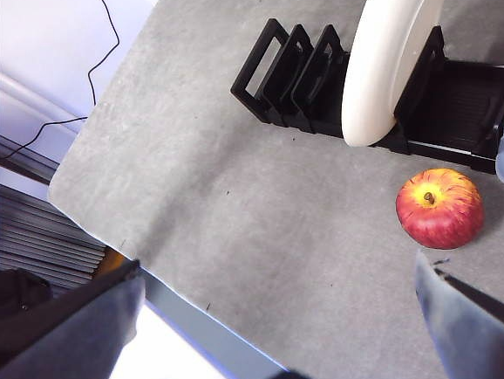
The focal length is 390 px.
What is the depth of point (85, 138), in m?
0.843
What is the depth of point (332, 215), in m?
0.462
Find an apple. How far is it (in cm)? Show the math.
Location: (439, 208)
Edges: (439, 168), (439, 249)
Apparent span = 249 - 168 = 81 px
True span ≈ 7.2 cm
Depth = focal length * true span / apparent span = 390 * 7.2 / 81 = 34.7 cm
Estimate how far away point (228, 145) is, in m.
0.606
